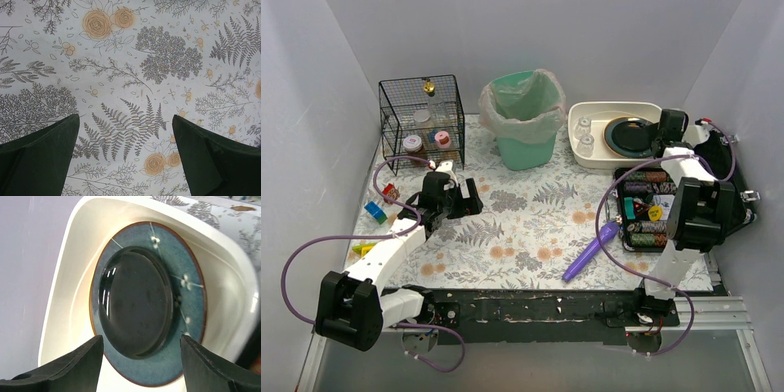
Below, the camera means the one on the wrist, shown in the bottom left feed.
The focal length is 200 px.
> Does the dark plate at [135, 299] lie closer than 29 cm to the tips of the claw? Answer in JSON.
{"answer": true}
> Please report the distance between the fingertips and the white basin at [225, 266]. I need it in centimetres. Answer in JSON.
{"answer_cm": 13.6}
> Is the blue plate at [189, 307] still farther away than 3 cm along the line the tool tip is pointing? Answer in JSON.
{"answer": true}
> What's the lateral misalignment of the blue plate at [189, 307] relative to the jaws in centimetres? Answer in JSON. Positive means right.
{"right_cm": 5.1}
